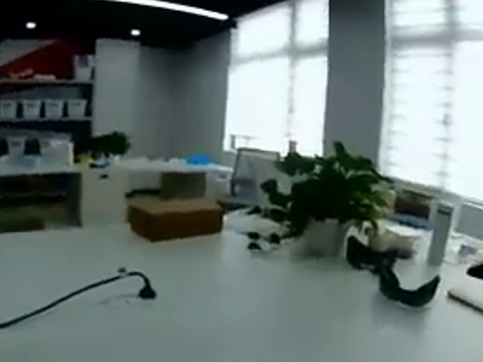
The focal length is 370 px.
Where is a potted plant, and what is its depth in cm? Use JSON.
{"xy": [336, 193], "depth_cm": 109.4}
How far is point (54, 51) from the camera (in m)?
5.392
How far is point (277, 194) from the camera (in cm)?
114.8
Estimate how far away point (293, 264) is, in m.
1.061
